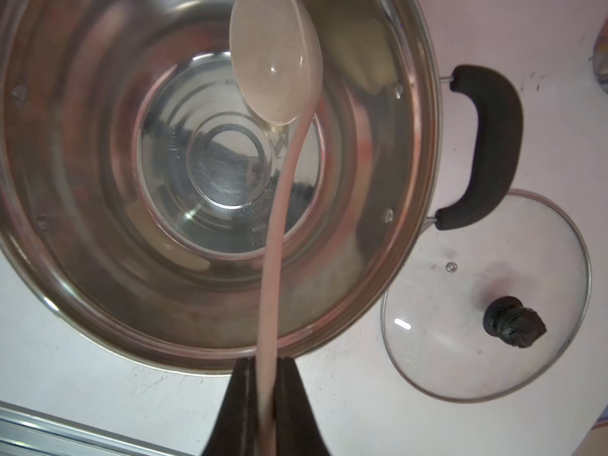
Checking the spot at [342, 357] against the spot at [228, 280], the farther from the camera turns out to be the spot at [342, 357].
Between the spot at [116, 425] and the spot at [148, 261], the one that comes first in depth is the spot at [148, 261].
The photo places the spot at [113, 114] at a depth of 205mm.
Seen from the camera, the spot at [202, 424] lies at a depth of 306mm.
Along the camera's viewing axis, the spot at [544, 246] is 331mm out.
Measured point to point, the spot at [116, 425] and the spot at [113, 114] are 336mm apart.
